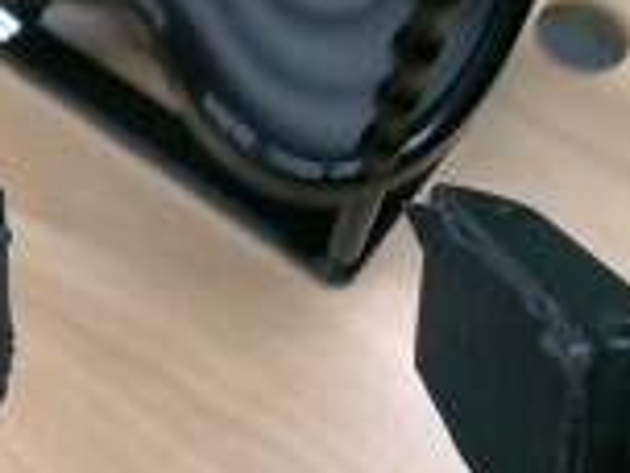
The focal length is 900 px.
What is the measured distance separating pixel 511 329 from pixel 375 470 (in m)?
0.339

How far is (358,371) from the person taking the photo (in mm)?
426

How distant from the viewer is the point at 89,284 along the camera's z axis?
42.6 cm

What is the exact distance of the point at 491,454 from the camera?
91mm

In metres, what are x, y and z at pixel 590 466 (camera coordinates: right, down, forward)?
(0.021, 0.018, 0.077)

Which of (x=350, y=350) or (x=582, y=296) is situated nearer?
(x=582, y=296)

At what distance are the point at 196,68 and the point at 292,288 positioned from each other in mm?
130

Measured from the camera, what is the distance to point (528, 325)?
0.081 m

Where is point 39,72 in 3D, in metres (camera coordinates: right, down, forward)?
(-0.146, -0.087, 0.460)

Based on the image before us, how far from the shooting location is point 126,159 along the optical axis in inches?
17.86

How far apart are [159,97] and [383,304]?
0.155 m

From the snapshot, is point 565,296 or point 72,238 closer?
point 565,296

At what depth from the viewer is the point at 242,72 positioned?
14.07 inches

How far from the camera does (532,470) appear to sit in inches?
3.28

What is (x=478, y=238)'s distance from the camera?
0.093 metres

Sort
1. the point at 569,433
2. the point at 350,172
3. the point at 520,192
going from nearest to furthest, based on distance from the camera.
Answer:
1. the point at 569,433
2. the point at 350,172
3. the point at 520,192

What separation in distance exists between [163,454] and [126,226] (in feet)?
0.368

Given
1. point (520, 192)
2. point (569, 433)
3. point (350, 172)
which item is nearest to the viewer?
point (569, 433)

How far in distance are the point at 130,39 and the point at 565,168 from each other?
0.233 metres

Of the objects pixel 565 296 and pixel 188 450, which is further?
pixel 188 450

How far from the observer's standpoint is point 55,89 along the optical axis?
1.508 ft

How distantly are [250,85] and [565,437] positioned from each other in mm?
292

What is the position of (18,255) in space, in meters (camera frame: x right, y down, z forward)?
(-0.145, 0.010, 0.427)
